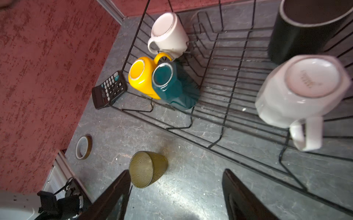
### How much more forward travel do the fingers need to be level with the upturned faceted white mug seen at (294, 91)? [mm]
72 mm

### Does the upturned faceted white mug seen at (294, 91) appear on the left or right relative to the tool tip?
Right

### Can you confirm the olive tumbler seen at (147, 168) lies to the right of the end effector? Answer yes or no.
No

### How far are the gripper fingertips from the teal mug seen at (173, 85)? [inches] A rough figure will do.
6 in

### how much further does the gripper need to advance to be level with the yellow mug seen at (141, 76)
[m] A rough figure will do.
0.23 m

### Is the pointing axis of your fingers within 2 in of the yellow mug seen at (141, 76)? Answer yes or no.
No

